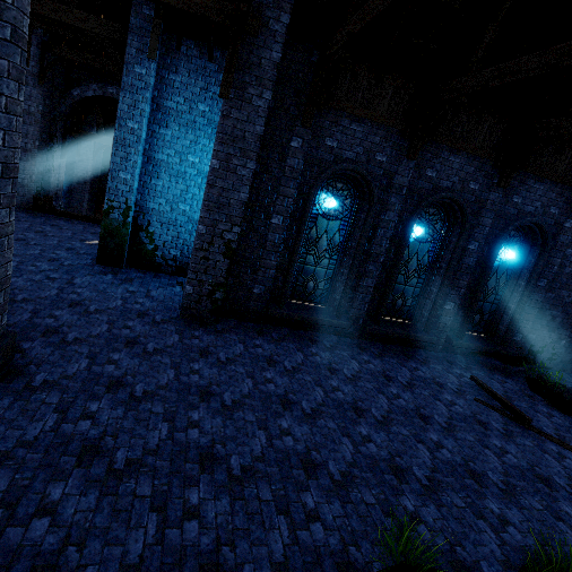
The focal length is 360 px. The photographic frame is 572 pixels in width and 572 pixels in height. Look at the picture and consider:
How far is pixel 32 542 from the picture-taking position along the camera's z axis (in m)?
3.44

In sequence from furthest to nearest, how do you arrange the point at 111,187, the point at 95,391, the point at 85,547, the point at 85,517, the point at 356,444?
the point at 111,187, the point at 356,444, the point at 95,391, the point at 85,517, the point at 85,547

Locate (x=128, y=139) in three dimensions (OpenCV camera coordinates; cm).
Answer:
(-467, -434, 1034)

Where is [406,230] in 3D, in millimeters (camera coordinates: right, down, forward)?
(3325, -1578, 10143)

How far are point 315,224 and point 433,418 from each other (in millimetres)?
5516

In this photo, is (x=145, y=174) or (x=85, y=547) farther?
(x=145, y=174)

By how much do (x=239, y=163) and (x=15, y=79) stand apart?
14.9 feet

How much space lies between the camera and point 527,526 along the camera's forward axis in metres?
5.54

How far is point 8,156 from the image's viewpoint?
455cm

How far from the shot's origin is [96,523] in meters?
3.77

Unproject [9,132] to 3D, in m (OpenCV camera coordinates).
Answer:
(-3.58, -1.99, 4.47)

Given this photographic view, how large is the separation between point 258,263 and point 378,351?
4301mm

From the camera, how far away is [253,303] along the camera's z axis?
390 inches

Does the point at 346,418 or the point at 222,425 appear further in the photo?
the point at 346,418

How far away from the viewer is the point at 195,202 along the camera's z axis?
11619 millimetres

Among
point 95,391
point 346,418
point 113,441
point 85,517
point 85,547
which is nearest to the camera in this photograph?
point 85,547

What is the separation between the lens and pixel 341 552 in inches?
169

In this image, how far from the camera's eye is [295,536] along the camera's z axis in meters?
4.30

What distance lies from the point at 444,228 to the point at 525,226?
2.73m

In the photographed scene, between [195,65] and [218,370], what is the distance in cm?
890

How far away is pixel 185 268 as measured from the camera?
12226 millimetres

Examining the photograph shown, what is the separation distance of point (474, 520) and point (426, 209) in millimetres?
7855
